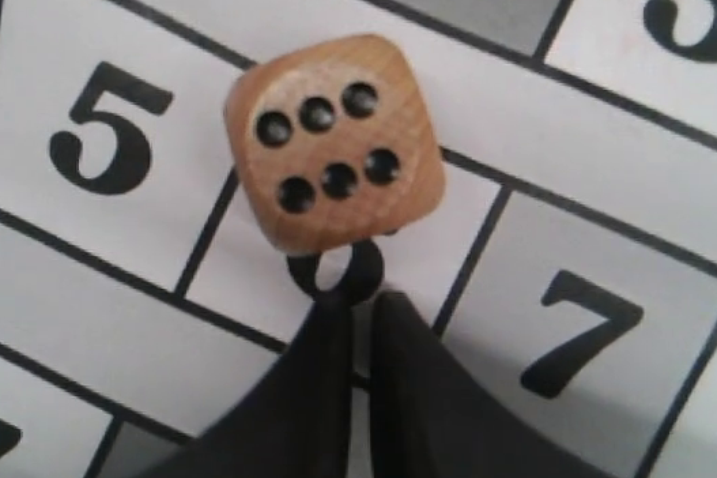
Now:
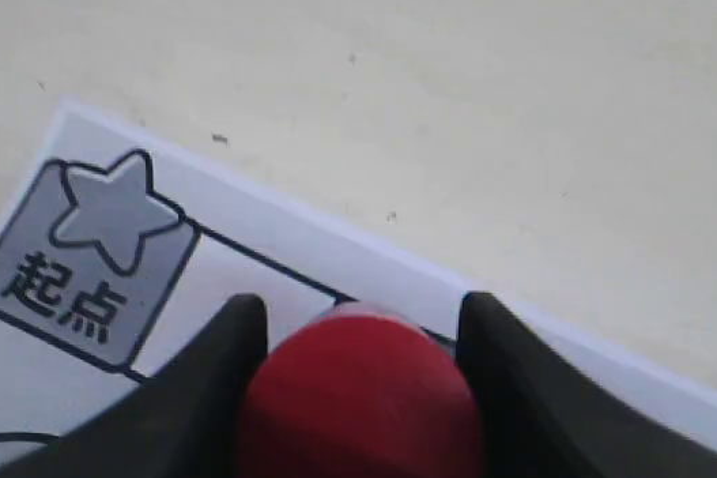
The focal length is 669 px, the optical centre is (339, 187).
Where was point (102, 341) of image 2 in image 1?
out of view
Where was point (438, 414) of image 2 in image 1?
moved
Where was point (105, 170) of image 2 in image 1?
out of view
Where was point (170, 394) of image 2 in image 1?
on the gripper
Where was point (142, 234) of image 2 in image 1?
out of view
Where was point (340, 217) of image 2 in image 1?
out of view
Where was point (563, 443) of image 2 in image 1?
on the gripper
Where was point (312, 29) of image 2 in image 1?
out of view
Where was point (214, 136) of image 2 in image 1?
out of view
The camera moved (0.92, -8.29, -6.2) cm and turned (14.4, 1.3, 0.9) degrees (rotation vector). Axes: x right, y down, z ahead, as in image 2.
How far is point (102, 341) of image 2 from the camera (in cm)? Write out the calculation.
In image 1: out of view, so can't triangulate
Estimated depth: about 19.6 cm
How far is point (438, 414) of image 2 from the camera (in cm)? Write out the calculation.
In image 1: it moved, so can't triangulate
Estimated depth: about 8.5 cm
